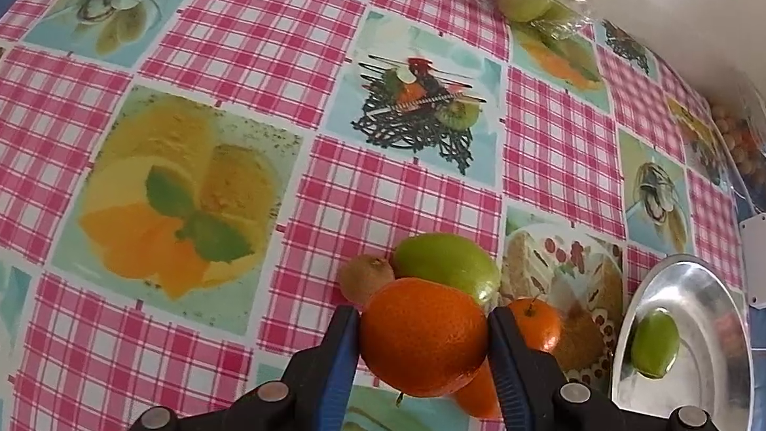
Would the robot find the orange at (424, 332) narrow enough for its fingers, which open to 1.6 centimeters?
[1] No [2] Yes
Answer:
1
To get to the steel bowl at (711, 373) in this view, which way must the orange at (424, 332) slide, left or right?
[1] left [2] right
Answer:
2
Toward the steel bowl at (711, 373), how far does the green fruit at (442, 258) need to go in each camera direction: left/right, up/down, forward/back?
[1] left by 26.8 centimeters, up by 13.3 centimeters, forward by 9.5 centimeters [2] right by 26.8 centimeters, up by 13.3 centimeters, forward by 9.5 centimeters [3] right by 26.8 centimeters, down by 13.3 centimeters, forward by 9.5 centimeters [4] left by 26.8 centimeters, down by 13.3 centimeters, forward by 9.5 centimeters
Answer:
3
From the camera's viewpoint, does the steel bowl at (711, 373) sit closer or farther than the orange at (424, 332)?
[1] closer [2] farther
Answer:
2
